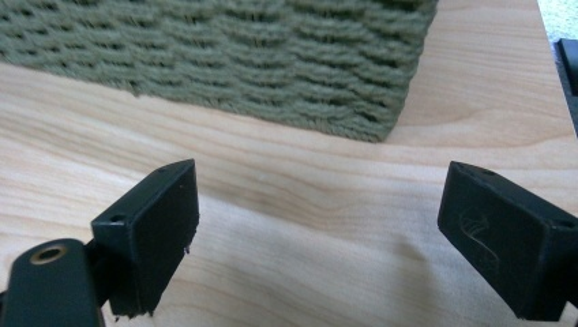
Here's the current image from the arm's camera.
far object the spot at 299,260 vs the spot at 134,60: the spot at 134,60
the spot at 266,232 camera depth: 11.6 cm
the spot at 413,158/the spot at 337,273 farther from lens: the spot at 413,158
